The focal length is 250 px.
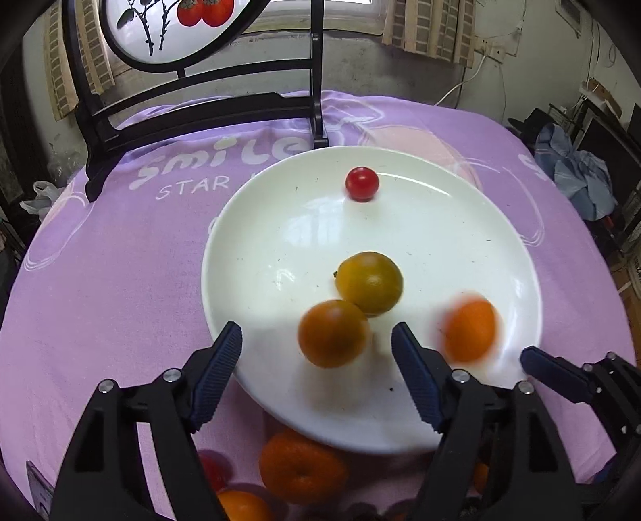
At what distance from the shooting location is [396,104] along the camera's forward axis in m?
0.359

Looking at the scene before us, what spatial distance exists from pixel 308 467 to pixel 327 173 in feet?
0.741

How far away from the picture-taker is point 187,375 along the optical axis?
7.1 centimetres

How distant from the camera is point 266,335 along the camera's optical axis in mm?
143

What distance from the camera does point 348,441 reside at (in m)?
0.090

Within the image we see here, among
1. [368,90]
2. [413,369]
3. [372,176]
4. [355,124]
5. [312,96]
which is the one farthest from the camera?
[368,90]

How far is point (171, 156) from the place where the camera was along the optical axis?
27.0 centimetres

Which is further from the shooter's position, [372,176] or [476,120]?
[476,120]

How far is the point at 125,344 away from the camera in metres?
0.138

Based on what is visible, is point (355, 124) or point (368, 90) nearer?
point (355, 124)

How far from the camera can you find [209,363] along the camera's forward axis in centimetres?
7.8

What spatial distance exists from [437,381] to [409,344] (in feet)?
0.079

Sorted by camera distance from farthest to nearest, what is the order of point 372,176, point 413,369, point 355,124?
point 355,124
point 372,176
point 413,369

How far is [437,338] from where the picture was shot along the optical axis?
149mm

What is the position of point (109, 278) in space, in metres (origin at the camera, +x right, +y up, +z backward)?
(-0.195, -0.016, -0.167)

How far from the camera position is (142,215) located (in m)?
0.208

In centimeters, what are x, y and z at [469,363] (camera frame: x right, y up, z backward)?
(9.1, -6.2, -12.1)

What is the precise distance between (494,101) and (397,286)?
3.995 feet

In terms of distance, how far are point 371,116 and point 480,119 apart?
0.879 feet

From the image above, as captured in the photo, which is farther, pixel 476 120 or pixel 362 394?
pixel 476 120

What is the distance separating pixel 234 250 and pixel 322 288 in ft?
0.221

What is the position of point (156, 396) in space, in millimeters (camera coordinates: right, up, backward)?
(-51, -42, -56)

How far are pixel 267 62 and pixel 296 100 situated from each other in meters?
0.066
